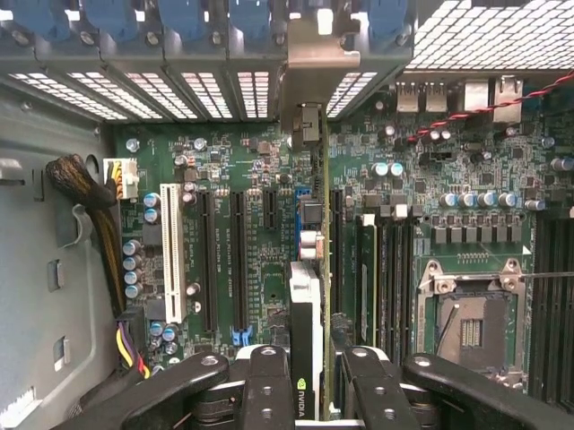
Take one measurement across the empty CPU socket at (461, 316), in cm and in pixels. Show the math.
Physical size ≈ 7.1 cm
Edge pixels: (425, 316), (525, 316)
Size in the image = 525 - 425 = 100 px
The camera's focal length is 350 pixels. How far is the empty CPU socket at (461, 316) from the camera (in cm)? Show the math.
Depth = focal length · physical size / size in the image = 350 · 7.1 / 100 = 24.9 cm
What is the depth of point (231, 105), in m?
0.178
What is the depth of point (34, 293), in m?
0.153
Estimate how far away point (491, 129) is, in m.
0.232
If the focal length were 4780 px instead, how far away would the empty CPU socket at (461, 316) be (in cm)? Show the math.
Depth = focal length · physical size / size in the image = 4780 · 7.1 / 100 = 339.4 cm
